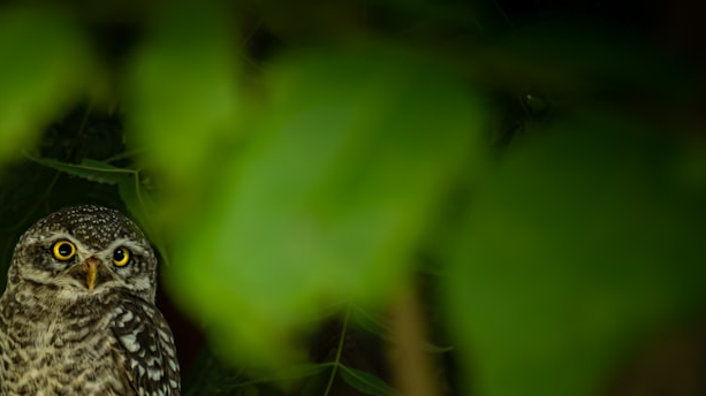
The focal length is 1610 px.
Which of the green leaf @ [323, 197] or the owl @ [90, 358] is the shorter distance from the camera?
[1] the owl [2] the green leaf
2
depth of point [455, 97]
[1] 404 mm [2] 872 mm [3] 187 mm
1
Which of point [105, 244] and point [278, 304] is at the front, depth-wise?
[1] point [105, 244] [2] point [278, 304]
2
